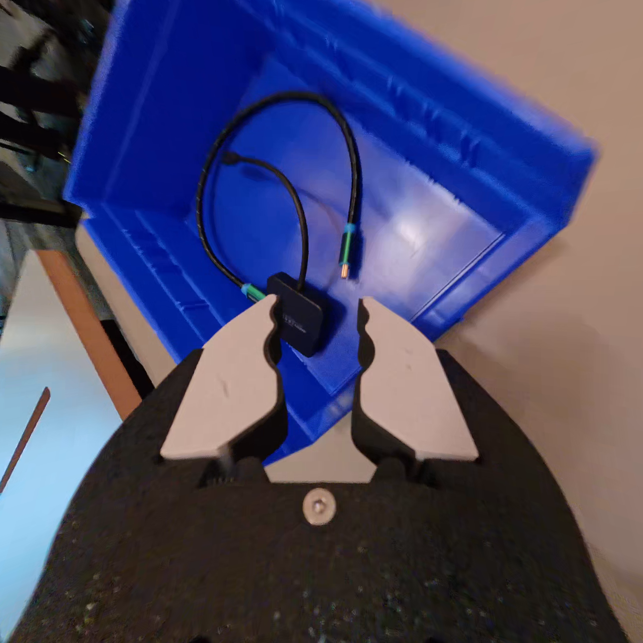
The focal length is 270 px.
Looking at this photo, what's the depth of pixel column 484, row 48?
0.18m.
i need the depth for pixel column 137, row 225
0.26m.
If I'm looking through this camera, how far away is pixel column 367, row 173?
0.21m.
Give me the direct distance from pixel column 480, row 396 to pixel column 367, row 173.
0.20m.
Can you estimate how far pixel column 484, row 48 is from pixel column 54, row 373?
0.62m.
